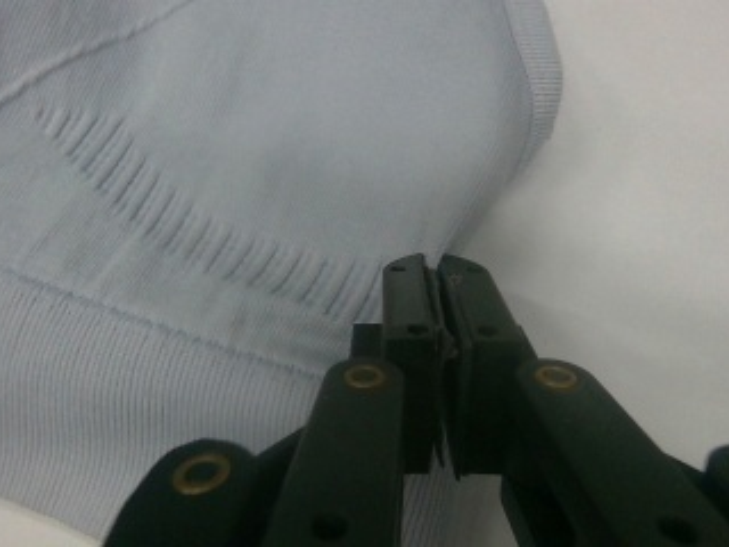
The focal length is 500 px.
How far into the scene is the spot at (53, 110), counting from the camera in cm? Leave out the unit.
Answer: 18.0
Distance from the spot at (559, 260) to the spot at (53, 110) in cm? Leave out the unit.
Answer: 18.0
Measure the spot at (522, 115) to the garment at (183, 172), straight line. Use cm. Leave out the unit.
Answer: 11.3
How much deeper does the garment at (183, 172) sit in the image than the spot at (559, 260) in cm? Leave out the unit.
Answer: 2.9
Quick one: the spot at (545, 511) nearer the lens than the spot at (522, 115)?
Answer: Yep
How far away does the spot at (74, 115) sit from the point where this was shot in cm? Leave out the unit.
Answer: 17.9
